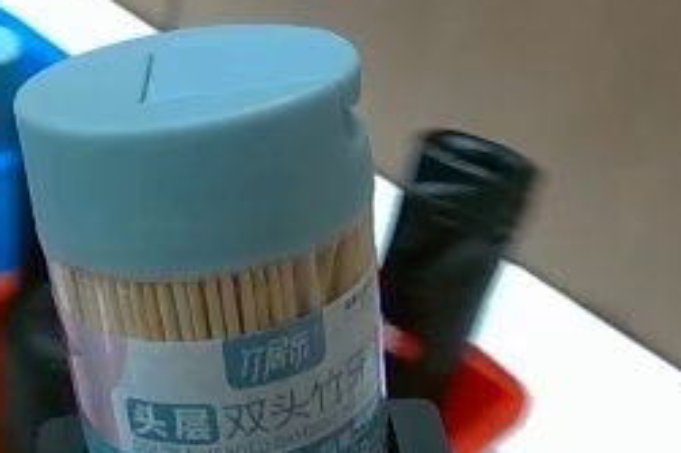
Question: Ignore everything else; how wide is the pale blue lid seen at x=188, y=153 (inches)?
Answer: Approx. 1.7 in

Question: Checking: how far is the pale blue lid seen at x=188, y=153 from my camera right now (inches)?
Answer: Approx. 4.8 in

